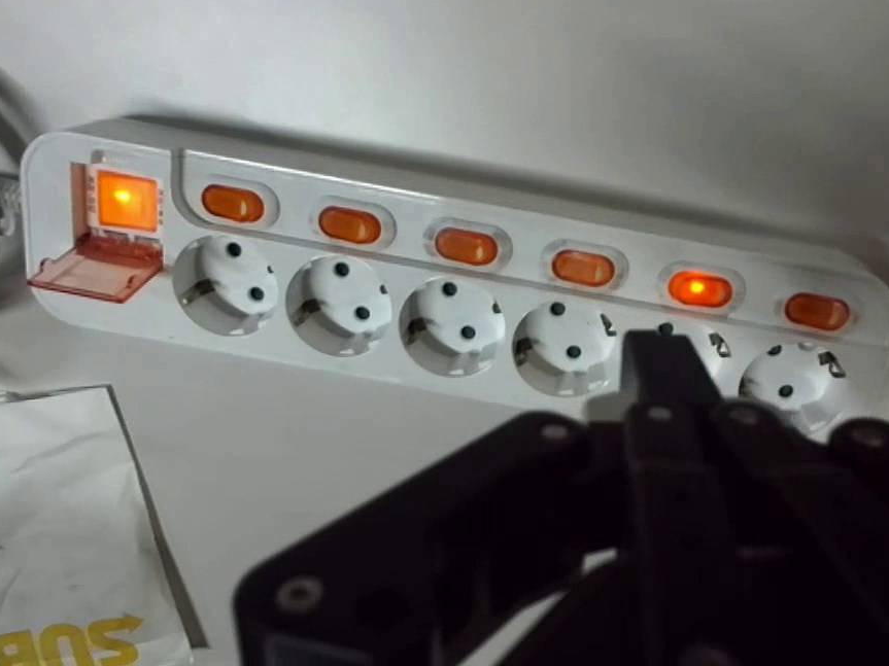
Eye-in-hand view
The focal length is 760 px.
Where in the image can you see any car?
Not found
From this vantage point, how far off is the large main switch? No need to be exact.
About 0.27 m
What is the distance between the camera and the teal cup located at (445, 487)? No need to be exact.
Not in the image
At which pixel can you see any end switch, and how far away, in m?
(816, 310), 0.27 m
